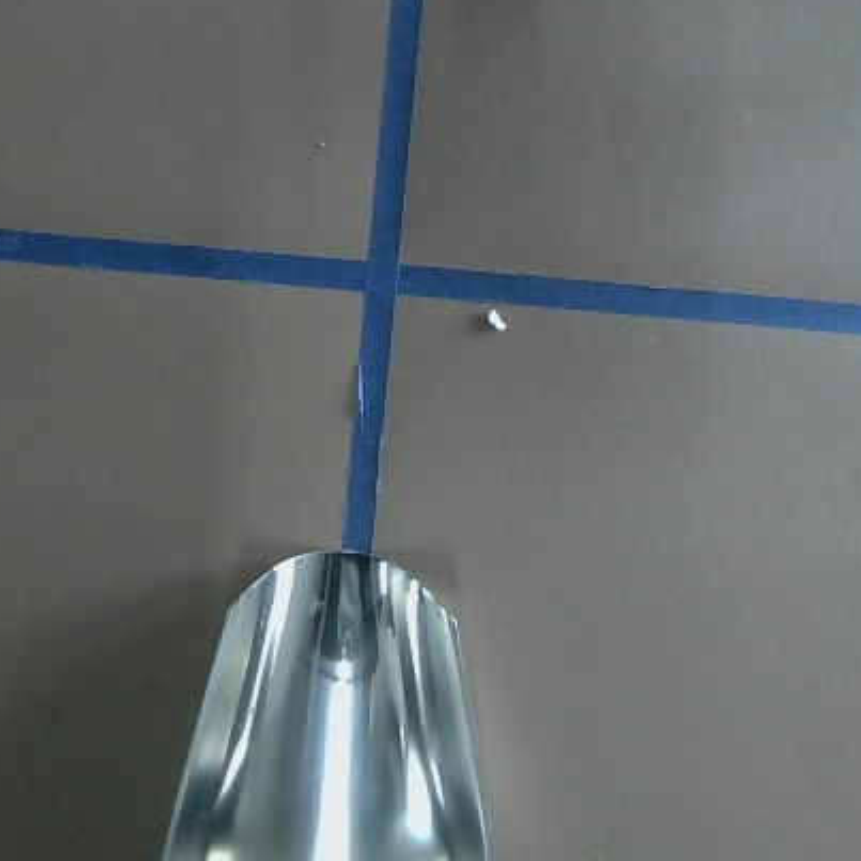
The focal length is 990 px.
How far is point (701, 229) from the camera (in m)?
0.322
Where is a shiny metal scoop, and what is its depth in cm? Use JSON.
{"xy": [332, 742], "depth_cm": 29.8}
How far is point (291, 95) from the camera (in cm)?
31.6
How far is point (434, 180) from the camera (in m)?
0.318
